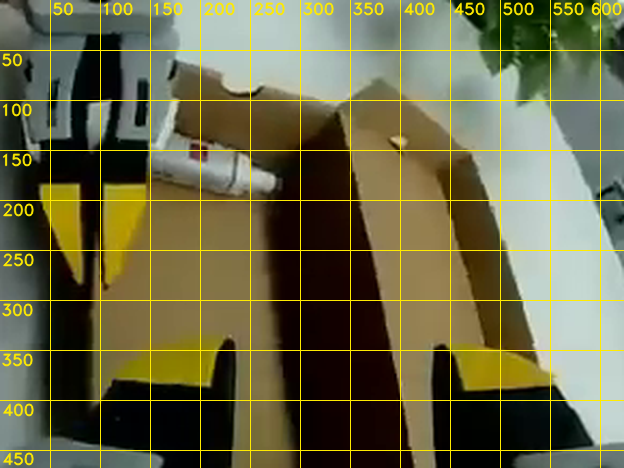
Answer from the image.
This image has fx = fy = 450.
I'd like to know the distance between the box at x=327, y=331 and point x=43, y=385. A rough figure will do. I get 18 cm.
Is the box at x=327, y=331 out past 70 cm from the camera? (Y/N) N
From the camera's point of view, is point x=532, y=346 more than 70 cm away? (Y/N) N
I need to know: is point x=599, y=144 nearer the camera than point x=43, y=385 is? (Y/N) N
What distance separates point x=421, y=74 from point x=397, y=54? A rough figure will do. I get 5 cm.
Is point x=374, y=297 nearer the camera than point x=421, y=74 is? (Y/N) Y
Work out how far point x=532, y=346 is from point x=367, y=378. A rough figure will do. ~17 cm
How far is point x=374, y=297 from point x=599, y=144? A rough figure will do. Somewhere around 163 cm.
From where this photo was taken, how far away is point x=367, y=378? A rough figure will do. Point x=367, y=378 sits about 26 cm away.
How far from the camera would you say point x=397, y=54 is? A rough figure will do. Its depth is about 64 cm.
